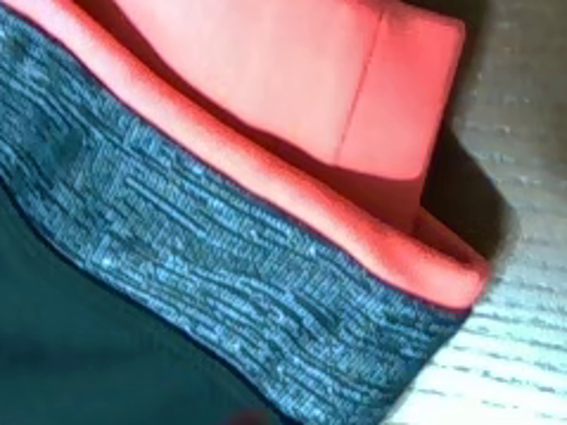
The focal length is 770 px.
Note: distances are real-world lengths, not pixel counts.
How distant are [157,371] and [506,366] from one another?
7.4 cm

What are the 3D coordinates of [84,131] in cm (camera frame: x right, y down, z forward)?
(-3.7, -1.6, 15.9)

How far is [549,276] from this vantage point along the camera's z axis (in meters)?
0.15

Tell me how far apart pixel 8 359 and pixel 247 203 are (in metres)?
0.08

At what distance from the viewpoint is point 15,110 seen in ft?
0.55

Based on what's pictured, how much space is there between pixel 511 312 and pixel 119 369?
85 millimetres

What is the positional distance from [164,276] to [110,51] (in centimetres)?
4.4

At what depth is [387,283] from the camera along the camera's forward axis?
0.448 ft

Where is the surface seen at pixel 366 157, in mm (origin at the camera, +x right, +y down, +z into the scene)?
(15, -10, 137)

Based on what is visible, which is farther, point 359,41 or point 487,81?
point 487,81

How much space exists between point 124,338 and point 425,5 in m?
0.09

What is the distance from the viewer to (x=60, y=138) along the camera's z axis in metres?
0.16

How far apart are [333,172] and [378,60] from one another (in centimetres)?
2.2

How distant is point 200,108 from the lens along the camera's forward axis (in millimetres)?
146

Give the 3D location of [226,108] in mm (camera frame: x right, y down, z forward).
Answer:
(-10, -19, 144)

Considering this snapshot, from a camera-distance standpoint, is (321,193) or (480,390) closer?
(321,193)

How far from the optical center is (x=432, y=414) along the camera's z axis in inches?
6.64

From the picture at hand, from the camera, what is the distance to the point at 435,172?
16.1 cm

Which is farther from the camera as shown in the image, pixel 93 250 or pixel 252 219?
pixel 93 250

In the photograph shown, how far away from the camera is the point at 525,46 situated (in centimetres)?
14.8

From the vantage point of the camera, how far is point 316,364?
0.495 ft
